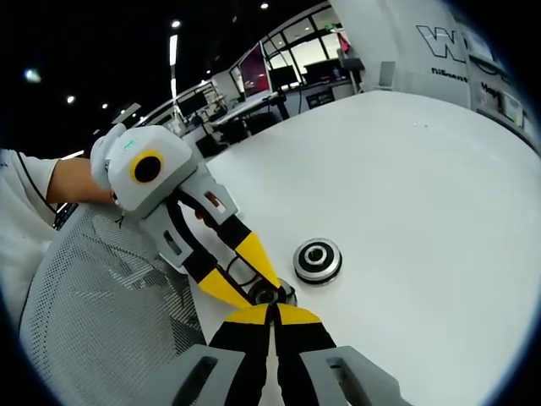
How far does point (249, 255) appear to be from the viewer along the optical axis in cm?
13.5

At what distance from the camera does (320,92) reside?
1732 mm

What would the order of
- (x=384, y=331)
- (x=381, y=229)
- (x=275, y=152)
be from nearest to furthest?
(x=384, y=331), (x=381, y=229), (x=275, y=152)

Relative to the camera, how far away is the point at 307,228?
0.659 feet

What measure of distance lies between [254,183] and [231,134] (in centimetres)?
341.2

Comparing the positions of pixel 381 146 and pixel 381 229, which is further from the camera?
pixel 381 146

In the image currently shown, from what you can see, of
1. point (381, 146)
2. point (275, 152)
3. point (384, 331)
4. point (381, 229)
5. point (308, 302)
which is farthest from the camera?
point (275, 152)

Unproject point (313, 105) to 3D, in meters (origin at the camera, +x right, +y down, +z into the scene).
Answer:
(0.484, -1.321, 1.806)

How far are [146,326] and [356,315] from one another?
0.206 metres

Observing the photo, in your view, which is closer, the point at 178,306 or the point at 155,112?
the point at 178,306

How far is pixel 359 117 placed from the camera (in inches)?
16.76

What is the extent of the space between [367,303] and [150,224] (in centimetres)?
20.0

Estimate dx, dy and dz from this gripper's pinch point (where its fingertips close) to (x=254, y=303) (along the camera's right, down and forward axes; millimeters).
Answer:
(-18, 9, 8)

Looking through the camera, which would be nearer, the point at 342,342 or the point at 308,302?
the point at 342,342

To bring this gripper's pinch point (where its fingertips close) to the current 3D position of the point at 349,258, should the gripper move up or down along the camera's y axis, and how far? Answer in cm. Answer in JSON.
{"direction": "up", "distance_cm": 2.2}

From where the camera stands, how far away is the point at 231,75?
159.39 inches

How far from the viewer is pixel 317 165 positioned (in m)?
0.295

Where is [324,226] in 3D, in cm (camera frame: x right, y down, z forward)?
(5.8, 1.2, 19.5)

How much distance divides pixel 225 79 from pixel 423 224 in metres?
5.843

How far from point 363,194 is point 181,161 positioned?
8.18 inches

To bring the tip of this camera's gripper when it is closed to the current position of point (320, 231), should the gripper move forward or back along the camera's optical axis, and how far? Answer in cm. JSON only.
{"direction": "forward", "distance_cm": 6.6}

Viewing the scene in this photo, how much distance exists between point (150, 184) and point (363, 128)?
44.6 centimetres

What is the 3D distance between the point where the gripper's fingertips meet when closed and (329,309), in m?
0.045

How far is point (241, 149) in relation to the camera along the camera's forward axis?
516 mm

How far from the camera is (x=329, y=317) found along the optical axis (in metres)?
0.123

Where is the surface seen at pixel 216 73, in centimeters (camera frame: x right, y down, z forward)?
(-166.1, -425.9, 389.2)

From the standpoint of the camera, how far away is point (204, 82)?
3.955 m
